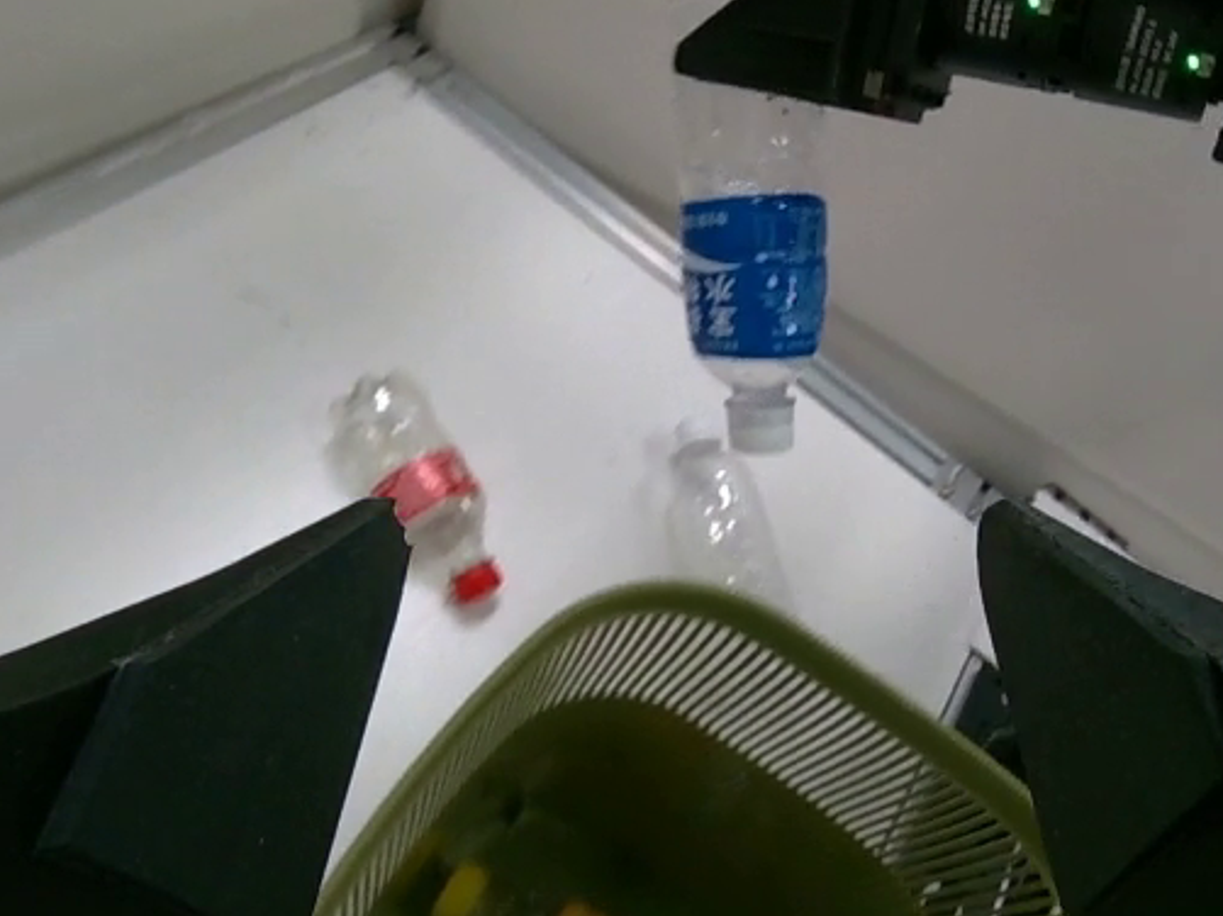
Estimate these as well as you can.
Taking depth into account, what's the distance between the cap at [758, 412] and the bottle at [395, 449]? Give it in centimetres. 28.1 cm.
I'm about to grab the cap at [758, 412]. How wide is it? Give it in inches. 1.2 in.
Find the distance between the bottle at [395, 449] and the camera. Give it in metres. 0.605 m.
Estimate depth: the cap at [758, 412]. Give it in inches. 17.2 in.
